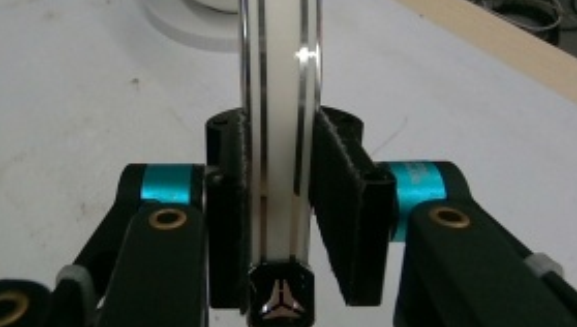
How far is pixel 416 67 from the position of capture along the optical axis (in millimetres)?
375

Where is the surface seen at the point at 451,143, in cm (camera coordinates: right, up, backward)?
(11.3, 1.5, -33.1)

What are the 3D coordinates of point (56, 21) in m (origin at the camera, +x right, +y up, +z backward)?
(-0.209, 0.128, -0.376)

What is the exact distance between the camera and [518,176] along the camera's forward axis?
0.32 metres

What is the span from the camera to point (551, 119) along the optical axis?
353 mm

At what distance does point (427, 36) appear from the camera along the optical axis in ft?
1.31

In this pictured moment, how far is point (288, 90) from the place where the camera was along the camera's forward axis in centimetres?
9.4

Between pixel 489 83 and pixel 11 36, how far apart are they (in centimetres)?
40.2

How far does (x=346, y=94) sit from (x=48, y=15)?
277 mm

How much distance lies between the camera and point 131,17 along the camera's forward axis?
15.22 inches

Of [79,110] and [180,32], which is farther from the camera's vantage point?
[180,32]

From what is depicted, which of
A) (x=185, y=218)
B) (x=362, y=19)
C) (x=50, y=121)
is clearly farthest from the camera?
(x=362, y=19)

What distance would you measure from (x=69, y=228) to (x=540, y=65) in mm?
403

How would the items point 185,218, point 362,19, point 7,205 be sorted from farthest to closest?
point 362,19 > point 7,205 > point 185,218

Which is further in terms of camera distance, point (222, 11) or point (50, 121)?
point (222, 11)

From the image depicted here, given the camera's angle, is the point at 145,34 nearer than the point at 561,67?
Yes

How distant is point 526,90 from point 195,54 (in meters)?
0.26

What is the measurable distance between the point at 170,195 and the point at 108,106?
0.27 meters

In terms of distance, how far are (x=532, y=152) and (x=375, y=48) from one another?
140 millimetres

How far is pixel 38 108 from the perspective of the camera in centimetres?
31.7

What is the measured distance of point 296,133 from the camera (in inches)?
3.78

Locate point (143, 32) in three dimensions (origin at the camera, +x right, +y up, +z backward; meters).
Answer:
(-0.127, 0.115, -0.375)

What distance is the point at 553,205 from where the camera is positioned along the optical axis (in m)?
0.31
